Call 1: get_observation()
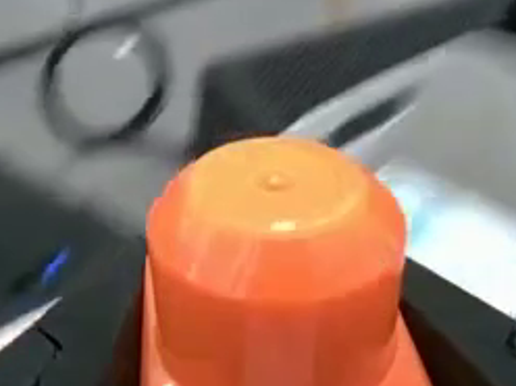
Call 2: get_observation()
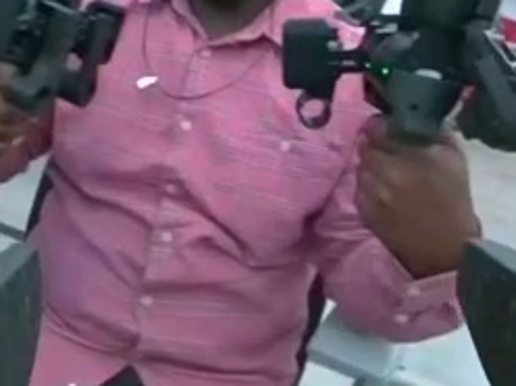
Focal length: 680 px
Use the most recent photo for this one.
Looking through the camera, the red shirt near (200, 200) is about 0.716 meters away.
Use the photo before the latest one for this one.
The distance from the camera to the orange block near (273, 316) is 0.066 meters.
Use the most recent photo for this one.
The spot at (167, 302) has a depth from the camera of 0.747 meters.
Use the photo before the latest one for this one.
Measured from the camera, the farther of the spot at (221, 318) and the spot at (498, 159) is the spot at (498, 159).
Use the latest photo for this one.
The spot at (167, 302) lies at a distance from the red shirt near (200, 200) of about 0.123 meters.
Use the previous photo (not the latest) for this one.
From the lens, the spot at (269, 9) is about 1.883 meters away.
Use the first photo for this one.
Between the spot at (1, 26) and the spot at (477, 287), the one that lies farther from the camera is the spot at (1, 26).
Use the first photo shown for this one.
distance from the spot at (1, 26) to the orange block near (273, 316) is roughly 1.778 meters
